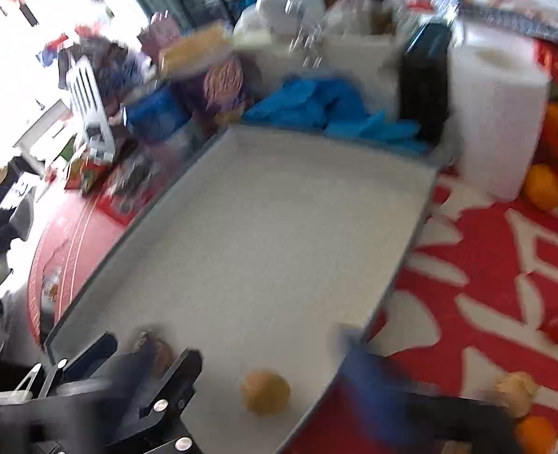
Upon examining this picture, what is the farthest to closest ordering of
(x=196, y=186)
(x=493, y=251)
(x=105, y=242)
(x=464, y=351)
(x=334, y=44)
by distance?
1. (x=105, y=242)
2. (x=196, y=186)
3. (x=334, y=44)
4. (x=493, y=251)
5. (x=464, y=351)

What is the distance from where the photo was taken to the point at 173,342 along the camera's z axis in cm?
18.2

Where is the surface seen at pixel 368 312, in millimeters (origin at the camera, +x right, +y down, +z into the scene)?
(54, 49, 160)

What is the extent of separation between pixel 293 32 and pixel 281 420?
284mm

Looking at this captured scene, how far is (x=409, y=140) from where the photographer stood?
0.215 metres

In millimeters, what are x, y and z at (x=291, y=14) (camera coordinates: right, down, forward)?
(15, -175, 191)

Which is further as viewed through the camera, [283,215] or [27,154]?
[27,154]

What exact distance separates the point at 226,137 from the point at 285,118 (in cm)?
6.6

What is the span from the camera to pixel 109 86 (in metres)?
0.331

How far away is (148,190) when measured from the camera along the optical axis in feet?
1.019

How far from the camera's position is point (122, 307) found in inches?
8.47

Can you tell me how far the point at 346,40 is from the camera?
192 millimetres

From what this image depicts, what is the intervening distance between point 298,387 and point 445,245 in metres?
0.130

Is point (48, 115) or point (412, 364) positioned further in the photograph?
point (48, 115)

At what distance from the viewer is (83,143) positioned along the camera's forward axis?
0.451 meters

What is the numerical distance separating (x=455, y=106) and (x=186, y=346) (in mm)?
255

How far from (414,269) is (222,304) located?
130 millimetres

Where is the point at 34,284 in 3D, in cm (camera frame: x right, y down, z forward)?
(-52.2, 11.1, 44.6)

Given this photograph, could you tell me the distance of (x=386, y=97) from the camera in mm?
214

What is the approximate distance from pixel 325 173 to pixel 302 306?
0.115m

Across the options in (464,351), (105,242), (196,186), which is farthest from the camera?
(105,242)

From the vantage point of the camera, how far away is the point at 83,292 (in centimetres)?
20.5

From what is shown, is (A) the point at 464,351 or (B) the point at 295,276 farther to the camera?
(B) the point at 295,276
